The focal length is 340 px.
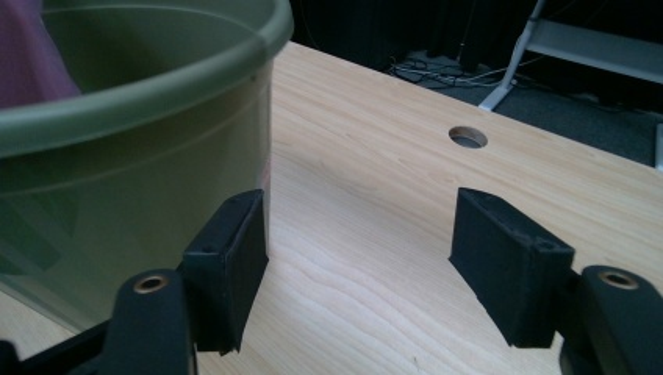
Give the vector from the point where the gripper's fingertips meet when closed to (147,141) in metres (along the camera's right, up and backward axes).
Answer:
(-0.073, 0.025, -0.006)

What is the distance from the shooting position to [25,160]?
9.7cm

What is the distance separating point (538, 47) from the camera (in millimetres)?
1683

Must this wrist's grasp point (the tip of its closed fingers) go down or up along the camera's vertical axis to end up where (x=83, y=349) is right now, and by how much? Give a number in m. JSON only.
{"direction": "down", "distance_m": 0.020}

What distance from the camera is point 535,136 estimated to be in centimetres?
44.4

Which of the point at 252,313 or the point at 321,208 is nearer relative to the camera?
the point at 252,313

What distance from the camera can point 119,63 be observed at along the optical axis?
26.4 cm

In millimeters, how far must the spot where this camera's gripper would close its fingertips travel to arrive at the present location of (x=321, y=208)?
227

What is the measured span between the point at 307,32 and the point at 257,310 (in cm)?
162.3

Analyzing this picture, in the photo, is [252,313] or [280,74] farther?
[280,74]

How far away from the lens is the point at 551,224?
1.098ft

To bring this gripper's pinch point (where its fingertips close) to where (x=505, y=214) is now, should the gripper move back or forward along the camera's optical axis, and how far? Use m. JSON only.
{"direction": "back", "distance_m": 0.031}

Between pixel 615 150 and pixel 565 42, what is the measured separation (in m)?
0.567

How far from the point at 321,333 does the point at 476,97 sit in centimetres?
181.2

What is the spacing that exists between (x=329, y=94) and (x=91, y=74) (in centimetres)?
30.5

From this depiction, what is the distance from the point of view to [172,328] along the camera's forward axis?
53 mm

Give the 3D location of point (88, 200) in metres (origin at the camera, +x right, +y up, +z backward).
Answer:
(-0.086, -0.004, -0.119)

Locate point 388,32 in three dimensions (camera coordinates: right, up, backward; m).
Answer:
(0.302, 0.810, -1.747)

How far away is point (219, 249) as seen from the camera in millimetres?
68

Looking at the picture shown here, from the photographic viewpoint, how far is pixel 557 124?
164.3 cm

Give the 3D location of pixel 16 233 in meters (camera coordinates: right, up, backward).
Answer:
(-0.110, -0.016, -0.118)

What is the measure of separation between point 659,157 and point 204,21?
6.178ft

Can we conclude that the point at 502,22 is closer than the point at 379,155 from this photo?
No

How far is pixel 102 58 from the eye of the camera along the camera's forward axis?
25.8cm

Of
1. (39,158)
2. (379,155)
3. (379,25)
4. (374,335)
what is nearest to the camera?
(39,158)

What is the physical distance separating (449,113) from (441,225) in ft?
0.706

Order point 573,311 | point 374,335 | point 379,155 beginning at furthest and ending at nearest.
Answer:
1. point 379,155
2. point 374,335
3. point 573,311
